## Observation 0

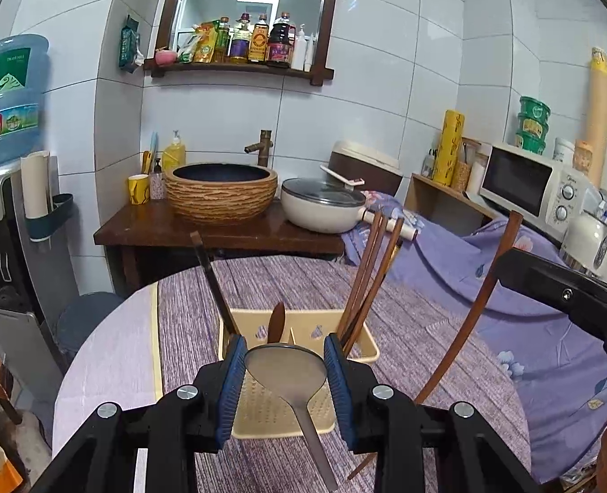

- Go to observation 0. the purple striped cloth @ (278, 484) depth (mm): 219
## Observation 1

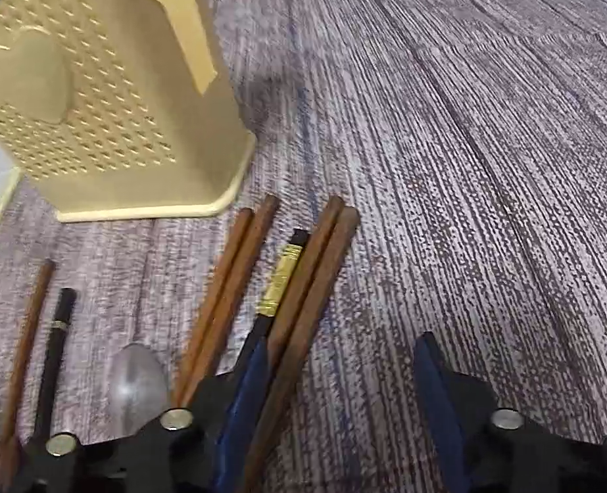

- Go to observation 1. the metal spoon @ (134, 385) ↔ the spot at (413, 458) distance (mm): 108
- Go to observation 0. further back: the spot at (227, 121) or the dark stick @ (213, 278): spot at (227, 121)
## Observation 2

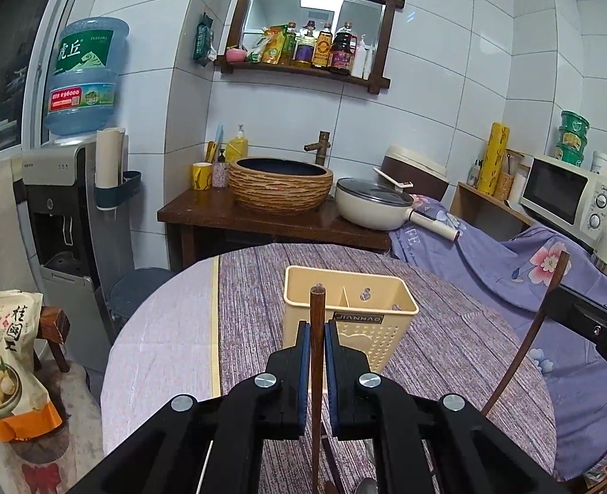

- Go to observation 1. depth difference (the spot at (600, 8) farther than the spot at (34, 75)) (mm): 131
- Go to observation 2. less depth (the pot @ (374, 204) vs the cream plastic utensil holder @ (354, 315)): cream plastic utensil holder
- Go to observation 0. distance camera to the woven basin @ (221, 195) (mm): 747
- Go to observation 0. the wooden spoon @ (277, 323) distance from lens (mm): 258
